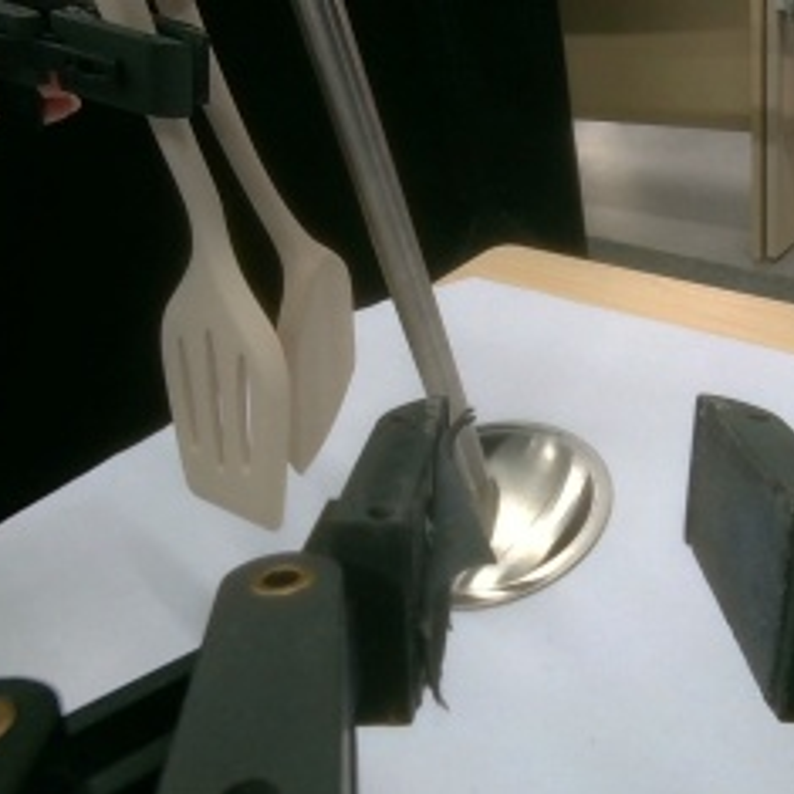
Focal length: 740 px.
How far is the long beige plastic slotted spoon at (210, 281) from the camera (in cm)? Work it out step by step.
Real size ≈ 15.0 cm
Edges: (184, 121), (250, 517)
Size in pixels = √((250 − 184)² + (517 − 121)²) = 401 px
Distance from the camera = focal length × real size ÷ size in pixels = 740 × 15.0 ÷ 401 = 27.7 cm
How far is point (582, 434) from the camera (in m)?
0.459
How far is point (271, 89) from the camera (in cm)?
100.7
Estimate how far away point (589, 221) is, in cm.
234.6
